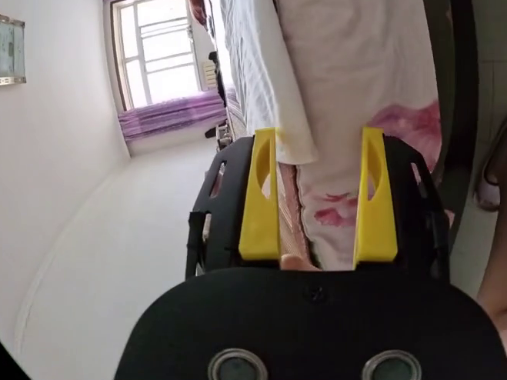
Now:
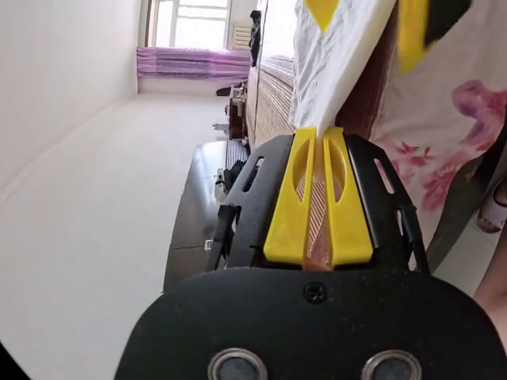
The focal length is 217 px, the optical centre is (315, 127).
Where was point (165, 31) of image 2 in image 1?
[139, 91]
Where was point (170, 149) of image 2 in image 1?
[174, 205]
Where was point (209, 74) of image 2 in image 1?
[193, 120]
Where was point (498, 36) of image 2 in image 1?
[408, 42]
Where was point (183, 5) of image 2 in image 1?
[149, 61]
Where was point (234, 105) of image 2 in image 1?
[222, 144]
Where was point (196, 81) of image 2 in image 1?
[182, 130]
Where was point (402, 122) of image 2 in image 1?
[319, 175]
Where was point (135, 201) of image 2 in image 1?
[154, 264]
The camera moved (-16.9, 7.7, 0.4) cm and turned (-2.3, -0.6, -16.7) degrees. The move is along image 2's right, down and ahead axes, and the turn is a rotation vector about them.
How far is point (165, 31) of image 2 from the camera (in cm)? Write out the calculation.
Same point in image 1: (139, 91)
Lens distortion: too large to triangulate
Estimated depth: about 435.9 cm
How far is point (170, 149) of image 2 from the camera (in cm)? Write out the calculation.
Same point in image 1: (174, 205)
Lens distortion: too large to triangulate
Estimated depth: about 274.4 cm
